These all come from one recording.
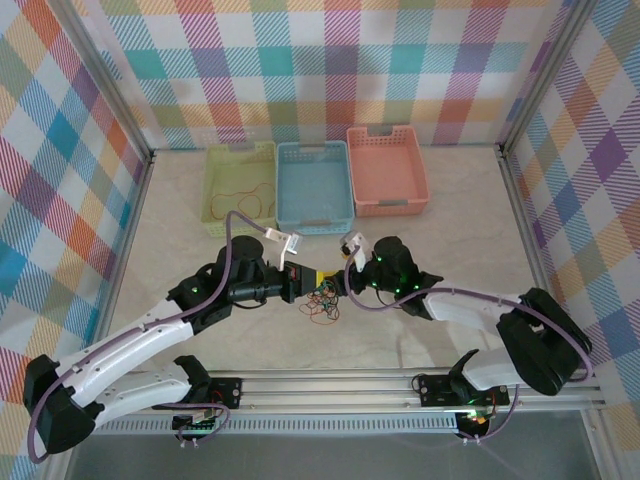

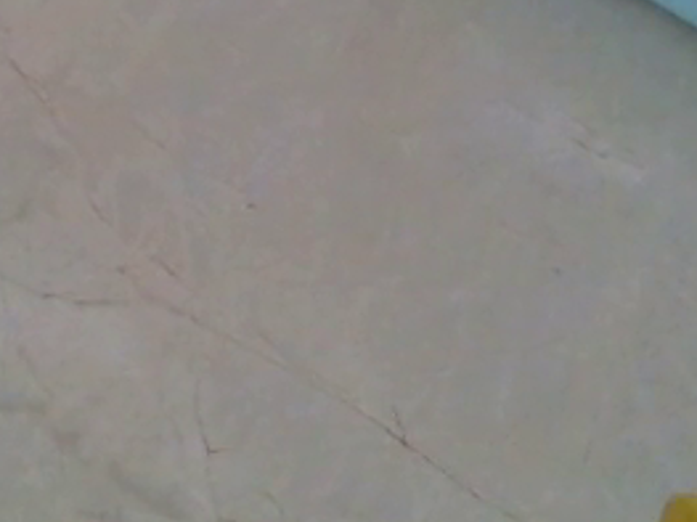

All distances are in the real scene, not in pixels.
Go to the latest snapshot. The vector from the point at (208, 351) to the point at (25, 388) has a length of 4.2 centimeters.
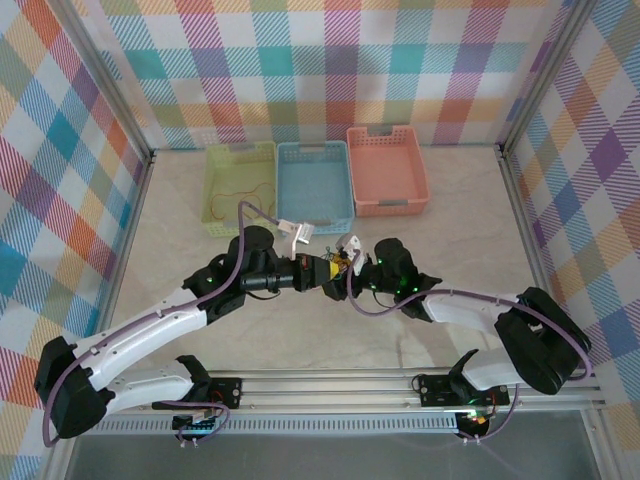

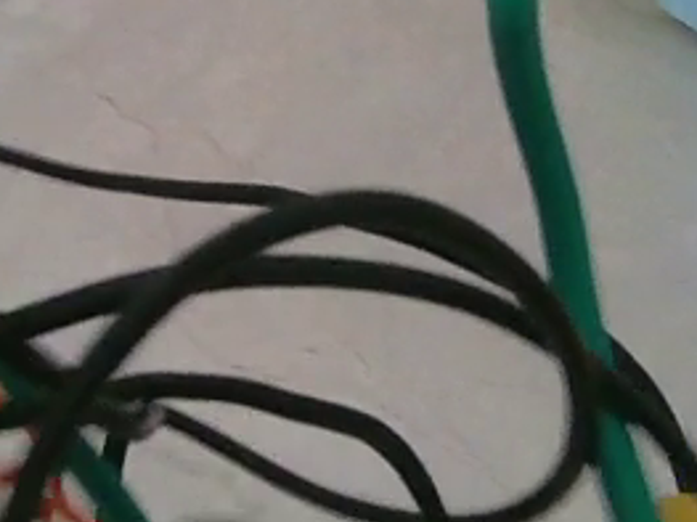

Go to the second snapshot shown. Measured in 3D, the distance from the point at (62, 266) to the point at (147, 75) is 5.8 centimeters.
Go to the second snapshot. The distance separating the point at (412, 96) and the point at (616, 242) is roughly 6.0 centimeters.
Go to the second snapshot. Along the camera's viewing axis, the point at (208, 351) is 22.8 centimeters out.
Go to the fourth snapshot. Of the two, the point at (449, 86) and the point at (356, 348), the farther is the point at (449, 86).
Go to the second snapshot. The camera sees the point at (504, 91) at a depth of 25.1 centimeters.
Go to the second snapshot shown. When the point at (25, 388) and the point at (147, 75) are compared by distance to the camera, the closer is the point at (25, 388).
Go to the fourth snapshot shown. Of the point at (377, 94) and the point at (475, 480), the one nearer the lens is the point at (475, 480).
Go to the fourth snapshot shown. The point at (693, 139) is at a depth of 27.3 centimeters.
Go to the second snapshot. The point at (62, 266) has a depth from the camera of 24.2 centimeters.
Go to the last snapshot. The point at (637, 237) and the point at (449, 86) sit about 7.0 centimeters from each other.
